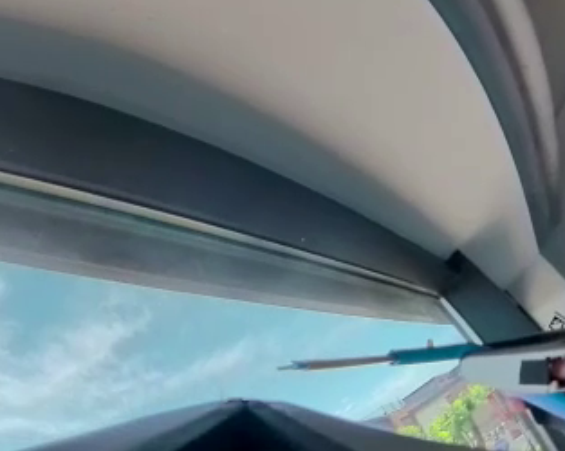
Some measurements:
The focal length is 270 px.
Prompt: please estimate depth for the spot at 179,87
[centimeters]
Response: 24.2

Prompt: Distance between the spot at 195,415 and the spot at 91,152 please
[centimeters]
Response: 24.0

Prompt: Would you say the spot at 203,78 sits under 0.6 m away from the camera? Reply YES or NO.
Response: YES

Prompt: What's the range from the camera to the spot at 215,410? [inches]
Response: 3.3

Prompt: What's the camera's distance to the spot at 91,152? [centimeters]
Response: 21.1

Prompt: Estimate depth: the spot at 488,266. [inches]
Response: 35.2

